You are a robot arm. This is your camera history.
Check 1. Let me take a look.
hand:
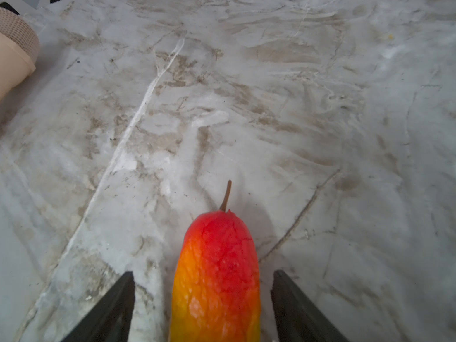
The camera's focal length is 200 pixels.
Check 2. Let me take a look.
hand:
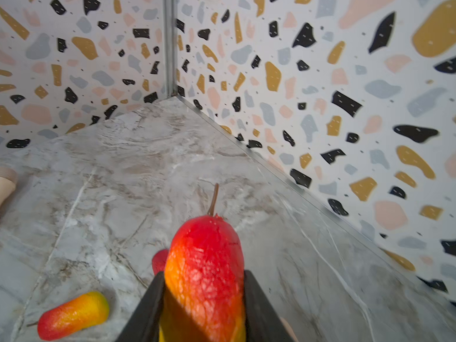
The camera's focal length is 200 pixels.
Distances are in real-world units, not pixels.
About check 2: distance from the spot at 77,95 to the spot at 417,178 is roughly 78 cm
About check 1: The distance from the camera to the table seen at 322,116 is 16 cm.
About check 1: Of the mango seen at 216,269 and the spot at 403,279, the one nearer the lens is the mango seen at 216,269.
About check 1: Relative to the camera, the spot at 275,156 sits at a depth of 15 cm.
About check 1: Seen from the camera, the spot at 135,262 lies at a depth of 12 cm.
